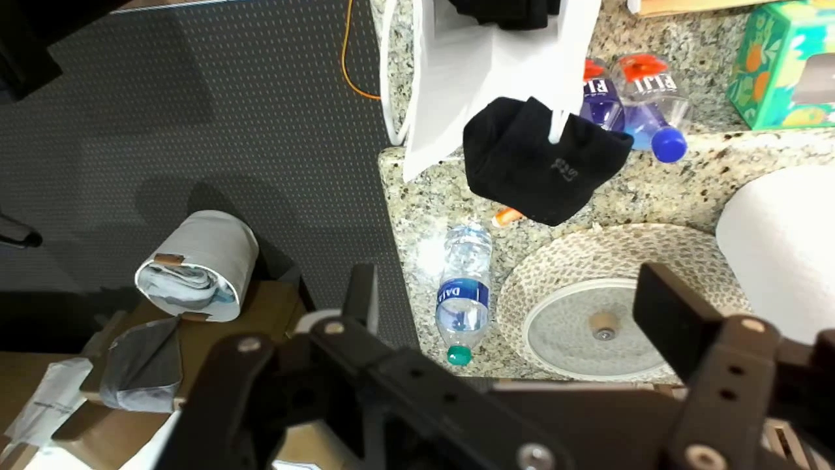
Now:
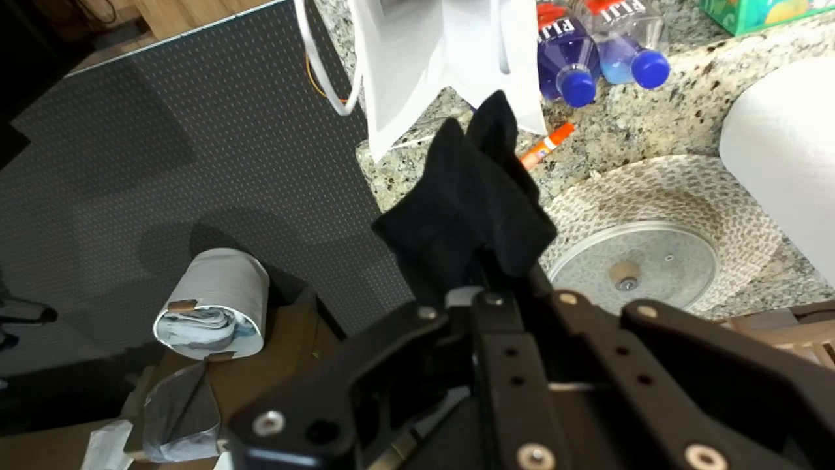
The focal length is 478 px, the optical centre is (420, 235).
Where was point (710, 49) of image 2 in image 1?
[726, 137]
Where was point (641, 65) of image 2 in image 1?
[661, 140]
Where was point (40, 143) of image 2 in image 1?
[66, 72]
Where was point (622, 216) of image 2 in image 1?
[613, 270]
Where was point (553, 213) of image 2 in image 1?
[550, 253]
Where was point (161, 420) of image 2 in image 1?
[123, 366]
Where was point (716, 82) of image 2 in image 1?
[726, 168]
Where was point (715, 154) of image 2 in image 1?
[711, 232]
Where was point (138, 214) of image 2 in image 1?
[145, 161]
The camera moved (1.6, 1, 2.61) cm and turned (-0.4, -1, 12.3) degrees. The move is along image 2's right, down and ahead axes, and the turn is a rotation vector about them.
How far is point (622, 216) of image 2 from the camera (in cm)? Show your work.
Match in image 1: (613, 270)
Lens distortion: small
Without the rotation = (613, 270) rotated by (0.4, 1, -12.3) degrees = (625, 224)
Parallax in y = 224 - 216 = 8 px, too small to triangulate
Depth by eye ≈ 64.5 cm
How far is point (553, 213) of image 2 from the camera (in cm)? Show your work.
Match in image 1: (550, 253)
Lens distortion: small
Without the rotation = (550, 253) rotated by (0.4, 1, -12.3) degrees = (559, 221)
Parallax in y = 221 - 213 = 8 px, too small to triangulate
Depth by eye ≈ 64.1 cm
